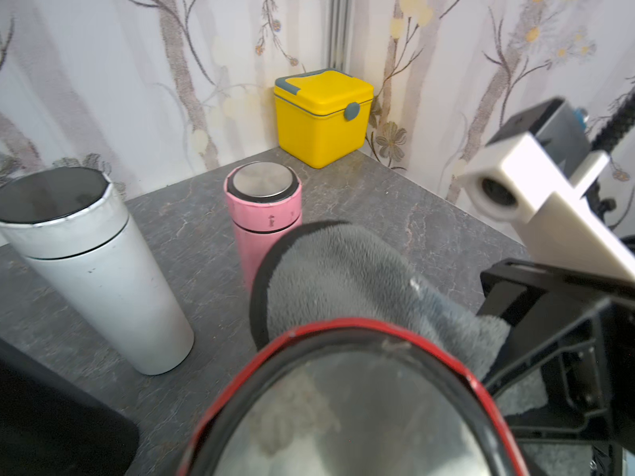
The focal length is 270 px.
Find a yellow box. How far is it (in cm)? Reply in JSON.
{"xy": [322, 100], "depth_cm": 56.1}
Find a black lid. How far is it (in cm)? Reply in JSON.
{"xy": [47, 195], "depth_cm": 17.5}
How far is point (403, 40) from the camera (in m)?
0.623
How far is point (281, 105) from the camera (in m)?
0.614
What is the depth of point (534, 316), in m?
0.124
